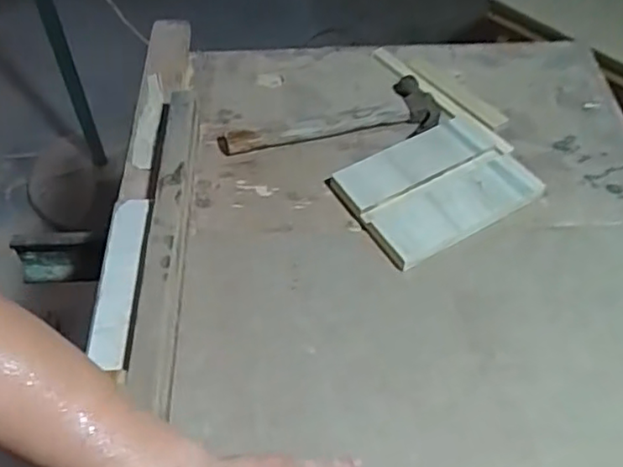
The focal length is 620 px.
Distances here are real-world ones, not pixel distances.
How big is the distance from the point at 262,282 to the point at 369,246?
0.119 metres

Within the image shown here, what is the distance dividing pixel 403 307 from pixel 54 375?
0.336 metres

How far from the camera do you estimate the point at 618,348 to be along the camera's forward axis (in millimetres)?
595

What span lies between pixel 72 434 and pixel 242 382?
207 mm

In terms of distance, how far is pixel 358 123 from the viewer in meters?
0.774

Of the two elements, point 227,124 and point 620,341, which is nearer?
point 620,341

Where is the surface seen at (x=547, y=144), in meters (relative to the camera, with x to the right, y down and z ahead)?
(0.292, -0.110, 0.771)

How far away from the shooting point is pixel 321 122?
0.759 metres

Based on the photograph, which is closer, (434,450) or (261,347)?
(434,450)

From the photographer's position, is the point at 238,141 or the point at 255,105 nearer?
the point at 238,141

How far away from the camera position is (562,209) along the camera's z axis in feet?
2.284

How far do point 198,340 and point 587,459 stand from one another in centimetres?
35.1

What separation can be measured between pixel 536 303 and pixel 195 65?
0.546 metres

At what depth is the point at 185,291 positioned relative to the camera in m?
0.622

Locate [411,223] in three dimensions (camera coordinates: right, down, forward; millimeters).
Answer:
(106, -10, 658)

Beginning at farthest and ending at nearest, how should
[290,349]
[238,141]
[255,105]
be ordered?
[255,105]
[238,141]
[290,349]

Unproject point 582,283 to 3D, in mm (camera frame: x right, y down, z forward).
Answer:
(278, 51, 642)

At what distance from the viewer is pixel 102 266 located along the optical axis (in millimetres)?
592

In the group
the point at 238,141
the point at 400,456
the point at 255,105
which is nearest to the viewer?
the point at 400,456

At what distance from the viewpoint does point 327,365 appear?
0.571m

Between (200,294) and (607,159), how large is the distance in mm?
512

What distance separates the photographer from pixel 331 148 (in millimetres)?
758

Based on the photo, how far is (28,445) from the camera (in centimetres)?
36.2
